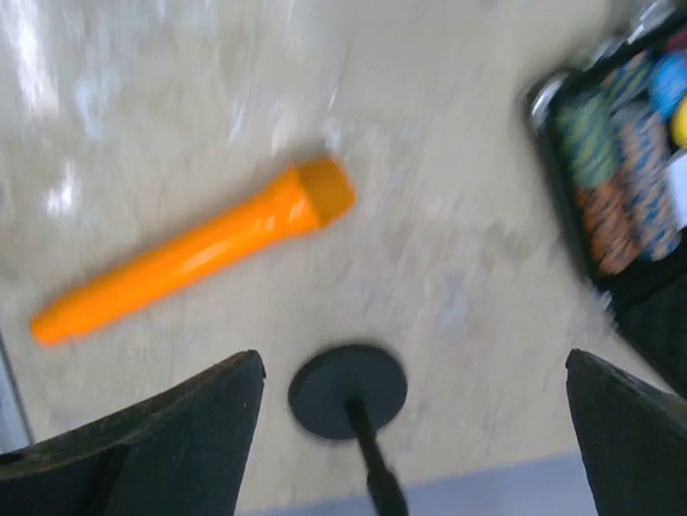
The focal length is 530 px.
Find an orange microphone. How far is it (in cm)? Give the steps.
Pixel: (310, 196)
Edge pixels: (33, 335), (347, 177)
Span in the image = sqrt((347 - 33)^2 + (335 - 177)^2) = 352 px
Actual span: about 24.1 cm
Depth = focal length * actual span / span in the image = 530 * 24.1 / 352 = 36.3 cm
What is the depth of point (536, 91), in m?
0.377
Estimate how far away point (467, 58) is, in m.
0.375
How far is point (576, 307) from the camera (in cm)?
53.5
